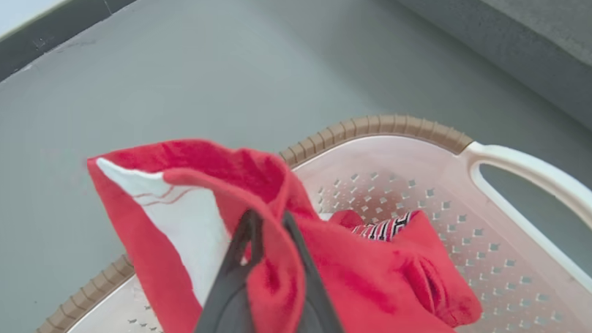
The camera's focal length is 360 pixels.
Find the basket. Give the pixel, then the depth in millimetres.
(537, 323), 217 mm
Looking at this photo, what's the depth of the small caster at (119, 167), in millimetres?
There isn't a small caster in this view.
